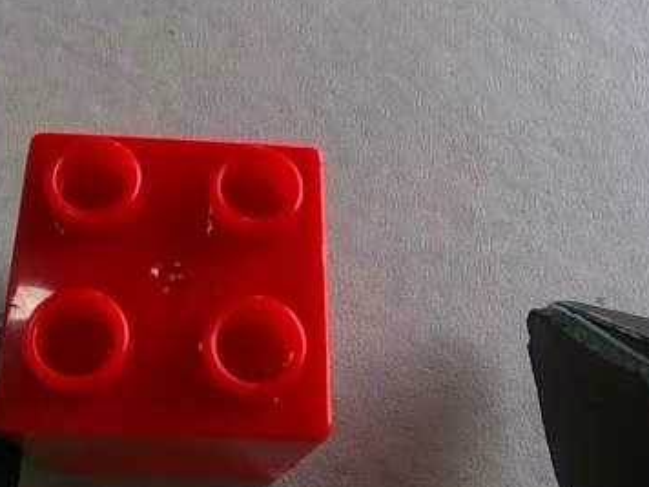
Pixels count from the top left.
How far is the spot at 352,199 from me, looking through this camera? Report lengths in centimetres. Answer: It's about 11.5cm away.
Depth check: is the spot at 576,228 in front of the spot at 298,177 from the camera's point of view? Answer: no
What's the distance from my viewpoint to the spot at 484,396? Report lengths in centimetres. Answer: 10.6cm.
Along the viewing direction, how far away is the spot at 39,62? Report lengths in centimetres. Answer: Its depth is about 11.4cm.
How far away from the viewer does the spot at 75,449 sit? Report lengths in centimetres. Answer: About 7.3cm from the camera.
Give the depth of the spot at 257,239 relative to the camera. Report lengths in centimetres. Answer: Depth: 7.4cm.
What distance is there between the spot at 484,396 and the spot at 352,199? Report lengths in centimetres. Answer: The distance is about 3.5cm.
